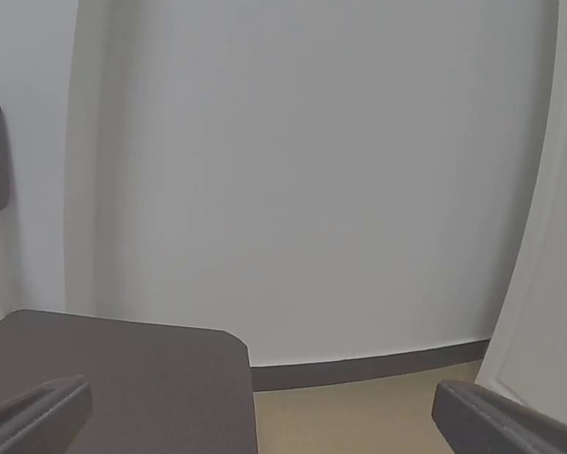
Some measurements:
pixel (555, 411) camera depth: 776 millimetres
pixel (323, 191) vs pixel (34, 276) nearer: pixel (34, 276)
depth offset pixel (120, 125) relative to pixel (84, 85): 193 millimetres
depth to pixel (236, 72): 793 millimetres
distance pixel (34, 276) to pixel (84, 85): 327 millimetres
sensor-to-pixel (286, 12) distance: 783 millimetres
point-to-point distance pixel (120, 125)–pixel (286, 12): 451 millimetres
